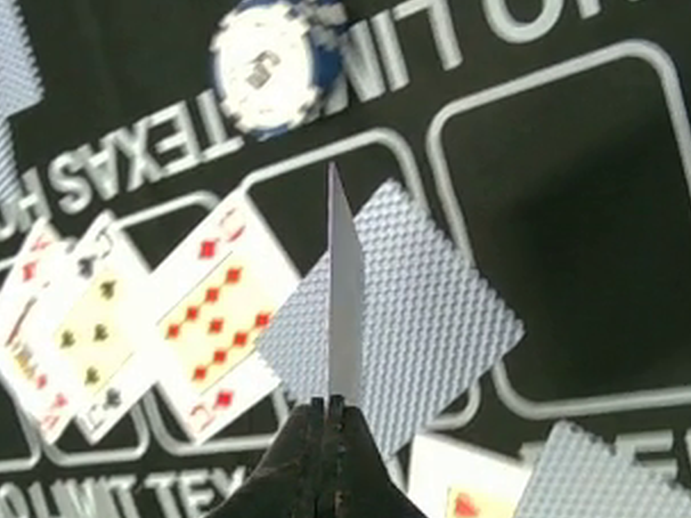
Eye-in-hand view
Question: Looking at this photo, what's the depth of point x=204, y=272?
Answer: 0.324m

Question: Looking at this photo, what's the depth of point x=302, y=377?
Answer: 0.310m

Question: Looking at this photo, what's the depth of point x=35, y=347?
Answer: 0.394m

Question: Looking at this photo, what's the depth of point x=215, y=332?
Answer: 0.329m

Question: Looking at this photo, what's the depth of point x=49, y=366?
Answer: 0.391m

Question: Looking at this photo, what's the depth of point x=35, y=297?
Answer: 0.386m

